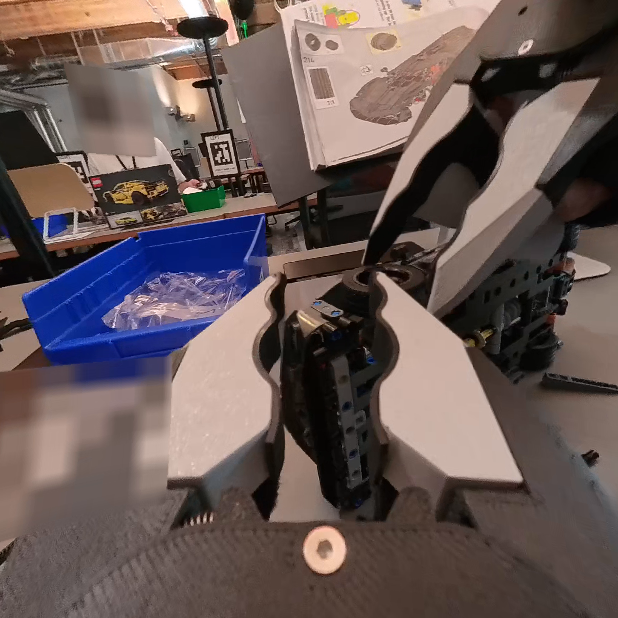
Looking at this photo, what's the depth of the spot at (x=486, y=457)?
A. 3.6 inches
B. 5.1 inches
C. 2.5 inches
D. 1.7 inches
C
distance from camera to the spot at (x=555, y=175)?
A. 2.5 inches
B. 4.5 inches
C. 1.4 inches
B
So is the spot at (x=470, y=272) further from the camera than 7 inches, would you say?
A. Yes
B. No
B
How much distance separates the camera from the spot at (x=477, y=439)?
A. 8.6 inches
B. 3.9 inches
C. 2.6 inches
D. 5.8 inches
C
nearer the camera? the spot at (x=497, y=83) or the spot at (x=381, y=499)
A. the spot at (x=381, y=499)
B. the spot at (x=497, y=83)
B
does the spot at (x=470, y=164) sit further than 13 inches away from the lens
A. No
B. Yes
A
How far apart, point to point, are the spot at (x=470, y=164) and the spot at (x=497, y=83)?
A. 0.2 inches
B. 0.8 inches
C. 1.4 inches
D. 0.4 inches
C
